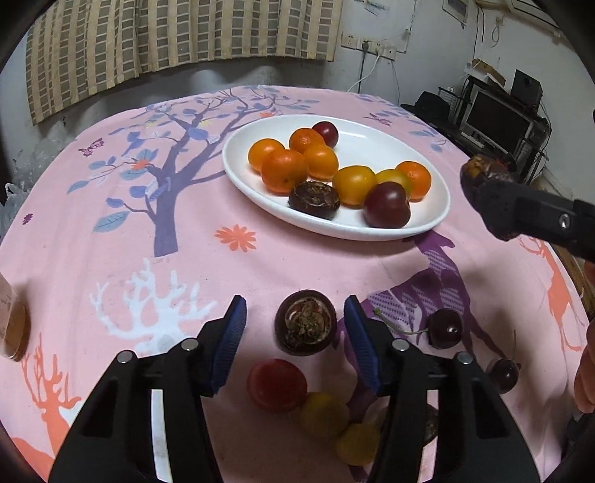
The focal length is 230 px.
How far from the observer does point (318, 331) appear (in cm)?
12.0

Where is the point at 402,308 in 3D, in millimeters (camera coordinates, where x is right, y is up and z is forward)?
(80, -47, 150)

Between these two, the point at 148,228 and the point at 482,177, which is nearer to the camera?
the point at 482,177

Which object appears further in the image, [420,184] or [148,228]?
[420,184]

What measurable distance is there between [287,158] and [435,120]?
3.763ft

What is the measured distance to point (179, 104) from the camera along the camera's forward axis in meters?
0.40

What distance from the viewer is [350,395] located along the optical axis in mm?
111

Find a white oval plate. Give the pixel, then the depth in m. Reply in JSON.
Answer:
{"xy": [372, 143], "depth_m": 0.306}

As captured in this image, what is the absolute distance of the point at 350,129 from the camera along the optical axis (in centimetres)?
31.4

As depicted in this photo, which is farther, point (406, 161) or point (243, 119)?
point (243, 119)

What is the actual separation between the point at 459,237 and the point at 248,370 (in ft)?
0.79

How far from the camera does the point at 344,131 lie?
1.033 ft

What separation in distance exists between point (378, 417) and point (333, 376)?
0.133ft

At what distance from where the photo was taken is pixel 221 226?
0.18 meters

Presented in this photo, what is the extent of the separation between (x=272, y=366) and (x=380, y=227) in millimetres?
134

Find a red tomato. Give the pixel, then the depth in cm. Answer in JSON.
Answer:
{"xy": [277, 384], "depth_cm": 9.4}

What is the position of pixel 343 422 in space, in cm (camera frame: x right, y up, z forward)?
(2.5, -9.0, 8.7)

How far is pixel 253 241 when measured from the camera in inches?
7.02

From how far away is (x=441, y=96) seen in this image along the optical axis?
984 millimetres
